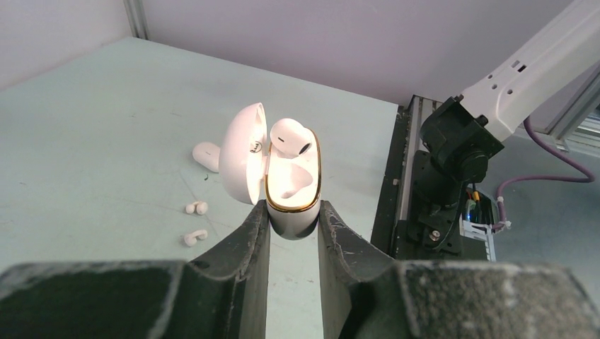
Distance between the surface at (83, 188) and the surface at (165, 224) please
Answer:
Approximately 13.6 cm
Tell me the distance from the viewpoint to the surface at (159, 124).
Answer:
Approximately 53.2 cm
What's the z-distance of the surface at (371, 122) from the camera?
Answer:
Approximately 60.4 cm
Where along the depth axis is the surface at (71, 177), counting from the camera?
Answer:
Approximately 42.6 cm
What's the range from the camera to the surface at (311, 99)?
Answer:
Approximately 64.5 cm
What is the distance between the camera and the surface at (255, 229)?
Answer:
Approximately 10.3 cm
How far away does the surface at (83, 188) sit from the point where this was shot?
Answer:
Approximately 41.4 cm
